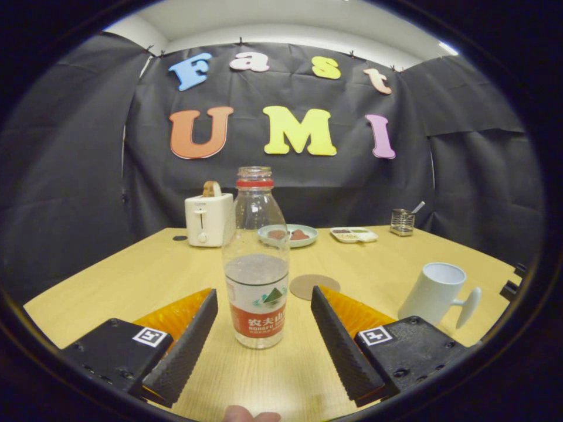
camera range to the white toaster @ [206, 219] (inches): 19.9
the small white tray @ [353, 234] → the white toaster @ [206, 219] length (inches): 18.6
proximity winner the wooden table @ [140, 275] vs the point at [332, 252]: wooden table @ [140, 275]
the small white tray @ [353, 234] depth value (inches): 24.3
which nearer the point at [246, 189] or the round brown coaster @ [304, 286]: point at [246, 189]
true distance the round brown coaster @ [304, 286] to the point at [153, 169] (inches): 33.7
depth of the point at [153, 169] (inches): 29.3
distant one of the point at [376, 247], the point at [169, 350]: point at [376, 247]
